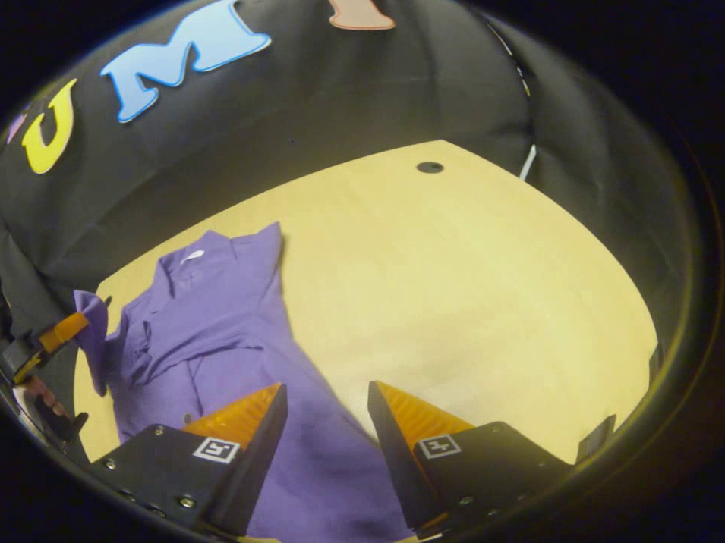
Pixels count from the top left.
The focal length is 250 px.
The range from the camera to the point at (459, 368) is 202 mm.
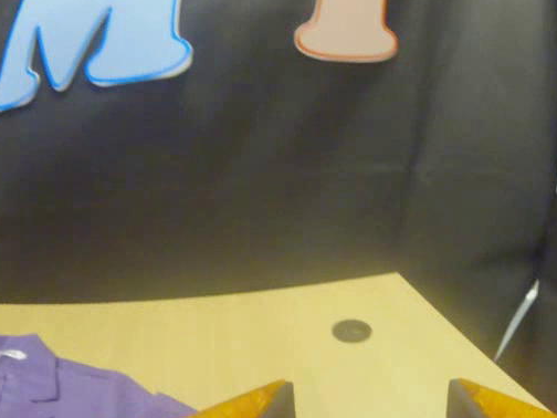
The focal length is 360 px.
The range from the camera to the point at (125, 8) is 391 mm.
